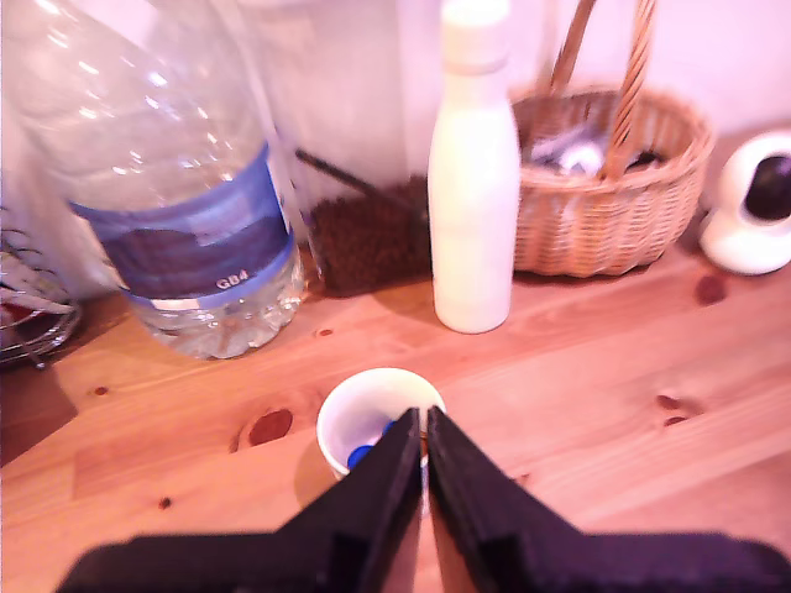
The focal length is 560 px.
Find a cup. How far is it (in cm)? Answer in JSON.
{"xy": [372, 398], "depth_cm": 40.5}
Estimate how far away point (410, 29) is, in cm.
48.2
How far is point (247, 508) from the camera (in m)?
0.415
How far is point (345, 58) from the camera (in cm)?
44.6
